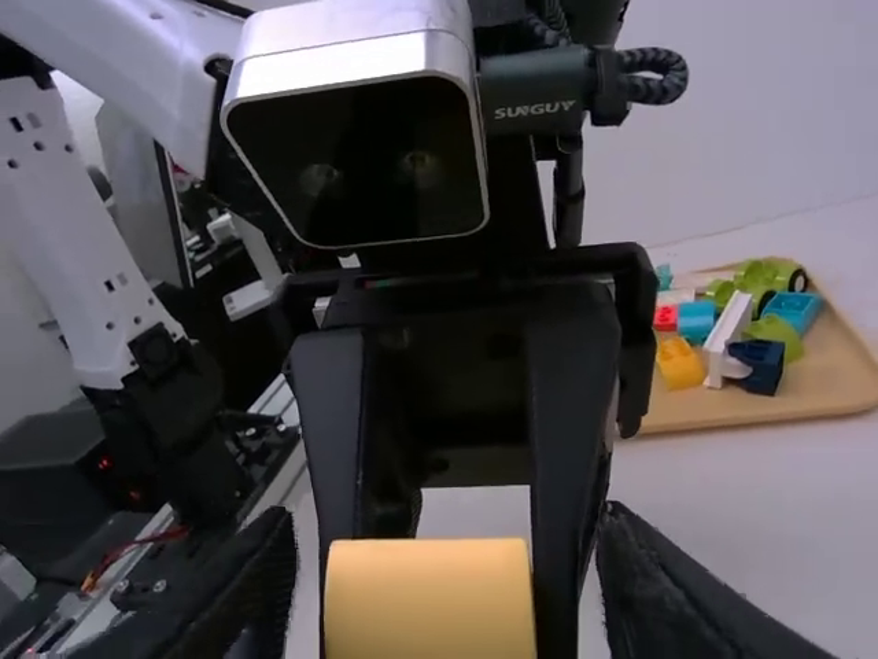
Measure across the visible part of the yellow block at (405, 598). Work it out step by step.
Real span ≈ 3.3 cm
Opposite edges: (325, 598), (532, 598)
Apparent span = 532 - 325 = 207 px
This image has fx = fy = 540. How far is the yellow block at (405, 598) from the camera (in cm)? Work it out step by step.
Depth = focal length · real span / apparent span = 540 · 3.3 / 207 = 8.6 cm
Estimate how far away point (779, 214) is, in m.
0.699
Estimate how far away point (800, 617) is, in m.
0.279
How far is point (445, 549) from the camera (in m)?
0.088
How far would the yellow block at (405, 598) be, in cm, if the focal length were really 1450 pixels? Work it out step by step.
Depth = focal length · real span / apparent span = 1450 · 3.3 / 207 = 23.1 cm
